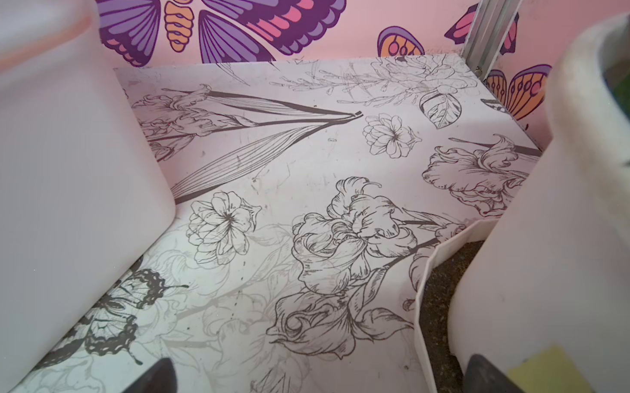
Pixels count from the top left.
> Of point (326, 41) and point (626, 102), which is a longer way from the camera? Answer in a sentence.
Between point (326, 41) and point (626, 102), the object deeper in the scene is point (326, 41).
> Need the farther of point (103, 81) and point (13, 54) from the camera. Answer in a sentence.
Checking point (103, 81) against point (13, 54), the farther from the camera turns out to be point (103, 81).
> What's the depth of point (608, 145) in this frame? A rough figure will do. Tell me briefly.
In camera coordinates, point (608, 145) has a depth of 0.06 metres.
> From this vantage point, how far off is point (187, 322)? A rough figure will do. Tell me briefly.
The camera is separated from point (187, 322) by 0.18 metres.
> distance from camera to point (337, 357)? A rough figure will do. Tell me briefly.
The scene depth at point (337, 357) is 0.16 metres.
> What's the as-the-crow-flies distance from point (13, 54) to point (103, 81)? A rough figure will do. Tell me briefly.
The distance from point (13, 54) to point (103, 81) is 0.04 metres.
